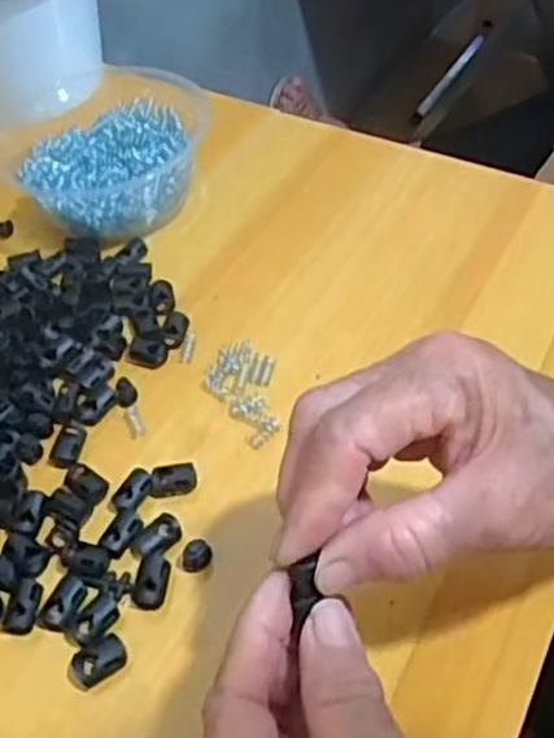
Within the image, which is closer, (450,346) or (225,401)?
(450,346)

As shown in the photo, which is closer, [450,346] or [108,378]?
[450,346]

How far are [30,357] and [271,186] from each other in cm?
20.2

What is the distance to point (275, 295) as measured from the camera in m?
0.47

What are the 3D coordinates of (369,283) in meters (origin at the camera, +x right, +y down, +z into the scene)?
(0.054, -0.051, 0.468)

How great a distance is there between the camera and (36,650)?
0.36m

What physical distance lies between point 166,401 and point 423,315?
5.83 inches

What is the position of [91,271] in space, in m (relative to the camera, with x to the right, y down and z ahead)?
(-0.110, -0.060, 0.487)

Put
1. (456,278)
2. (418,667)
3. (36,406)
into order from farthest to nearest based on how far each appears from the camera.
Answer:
1. (456,278)
2. (36,406)
3. (418,667)

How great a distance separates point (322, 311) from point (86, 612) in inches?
7.65

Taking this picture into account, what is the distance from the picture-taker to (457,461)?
26.5 centimetres

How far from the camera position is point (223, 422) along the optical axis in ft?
1.38

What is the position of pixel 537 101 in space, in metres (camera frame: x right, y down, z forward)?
(0.334, -0.341, 0.974)

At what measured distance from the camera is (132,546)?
1.249 feet

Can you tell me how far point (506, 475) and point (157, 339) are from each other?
0.795 ft

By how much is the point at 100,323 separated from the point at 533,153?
0.72m

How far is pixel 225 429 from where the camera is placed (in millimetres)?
417

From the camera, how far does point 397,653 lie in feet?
1.12

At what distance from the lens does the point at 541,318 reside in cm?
43.9

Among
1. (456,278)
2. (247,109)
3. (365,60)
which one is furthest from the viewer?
(365,60)

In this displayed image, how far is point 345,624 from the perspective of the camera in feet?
0.88

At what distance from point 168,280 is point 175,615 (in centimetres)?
19.6

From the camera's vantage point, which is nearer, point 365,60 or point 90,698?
point 90,698
